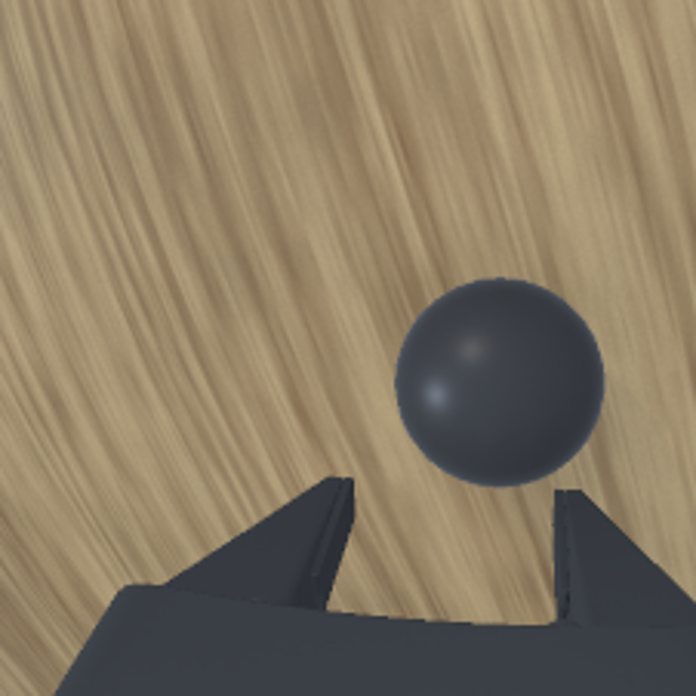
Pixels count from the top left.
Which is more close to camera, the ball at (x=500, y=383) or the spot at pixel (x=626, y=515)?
Closer: the ball at (x=500, y=383)
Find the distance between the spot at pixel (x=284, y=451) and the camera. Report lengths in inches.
The camera is 7.6 inches from the spot at pixel (x=284, y=451).
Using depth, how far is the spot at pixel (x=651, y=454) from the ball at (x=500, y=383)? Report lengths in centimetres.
About 6.8 centimetres, straight-line.
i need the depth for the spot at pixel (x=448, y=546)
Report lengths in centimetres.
Around 19.6 centimetres.
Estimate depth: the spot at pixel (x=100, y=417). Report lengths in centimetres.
The camera is 20.4 centimetres from the spot at pixel (x=100, y=417).
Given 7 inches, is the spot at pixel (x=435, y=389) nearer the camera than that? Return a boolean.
true
